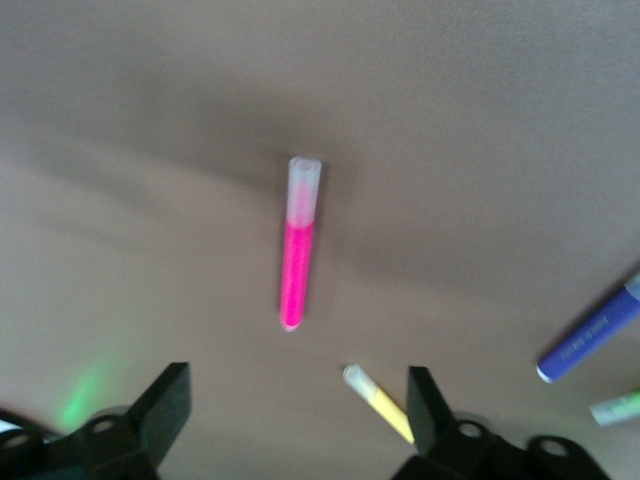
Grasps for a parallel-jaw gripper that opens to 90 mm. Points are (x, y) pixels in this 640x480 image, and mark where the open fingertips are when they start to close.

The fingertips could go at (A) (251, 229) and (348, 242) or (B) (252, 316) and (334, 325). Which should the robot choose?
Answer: A

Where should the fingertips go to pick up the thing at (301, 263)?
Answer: [[253, 239], [345, 252]]

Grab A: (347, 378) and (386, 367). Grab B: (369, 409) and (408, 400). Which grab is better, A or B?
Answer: B

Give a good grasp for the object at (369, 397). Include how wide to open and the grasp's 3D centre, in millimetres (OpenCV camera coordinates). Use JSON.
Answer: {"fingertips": [[366, 404], [401, 397]], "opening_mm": 36, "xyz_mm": [55, 142, 350]}

